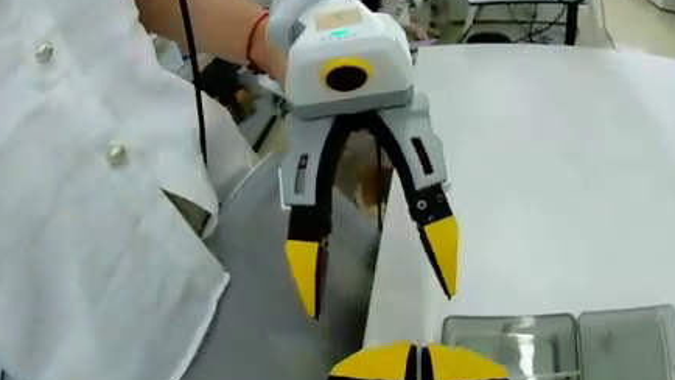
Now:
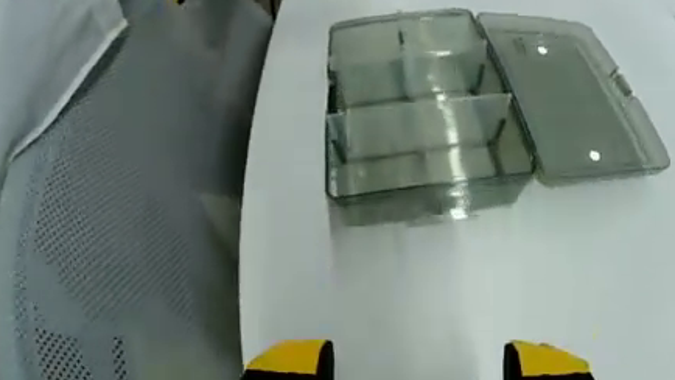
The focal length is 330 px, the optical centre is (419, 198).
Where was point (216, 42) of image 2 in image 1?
hidden
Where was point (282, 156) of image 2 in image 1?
out of view
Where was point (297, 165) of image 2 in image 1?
out of view
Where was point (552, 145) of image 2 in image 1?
out of view
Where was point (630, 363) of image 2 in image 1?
out of view
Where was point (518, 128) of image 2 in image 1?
out of view
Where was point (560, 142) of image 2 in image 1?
out of view
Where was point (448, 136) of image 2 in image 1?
out of view
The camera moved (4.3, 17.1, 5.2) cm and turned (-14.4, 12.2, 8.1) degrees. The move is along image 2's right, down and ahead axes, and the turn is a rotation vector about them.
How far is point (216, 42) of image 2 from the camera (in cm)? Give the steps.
Match in image 1: hidden, so can't triangulate
Depth by eye ≈ 25.2 cm
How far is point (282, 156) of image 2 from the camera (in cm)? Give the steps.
Match in image 1: out of view, so can't triangulate
Depth by eye ≈ 23.6 cm
